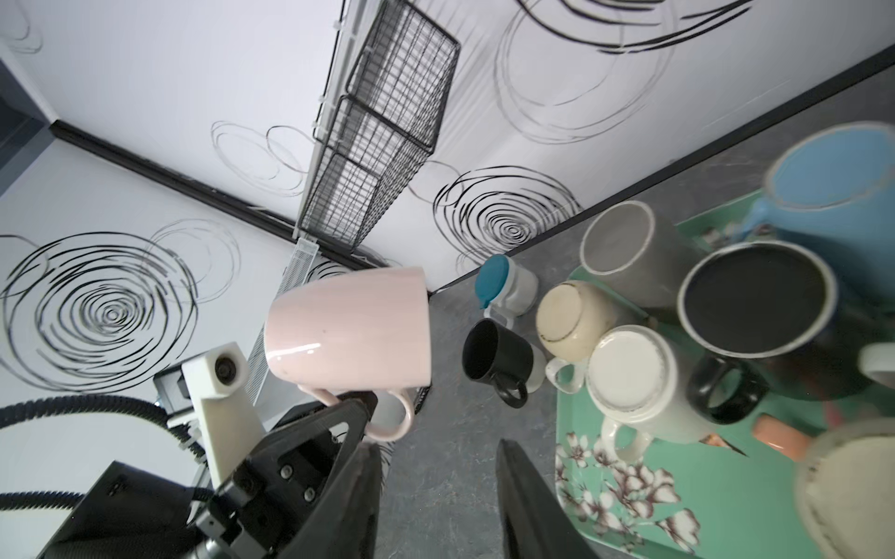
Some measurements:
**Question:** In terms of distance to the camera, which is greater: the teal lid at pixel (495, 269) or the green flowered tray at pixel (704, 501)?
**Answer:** the teal lid

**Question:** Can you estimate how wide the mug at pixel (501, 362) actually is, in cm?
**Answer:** roughly 8 cm

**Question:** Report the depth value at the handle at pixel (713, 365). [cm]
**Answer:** roughly 22 cm

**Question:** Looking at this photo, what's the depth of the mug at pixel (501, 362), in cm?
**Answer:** roughly 42 cm

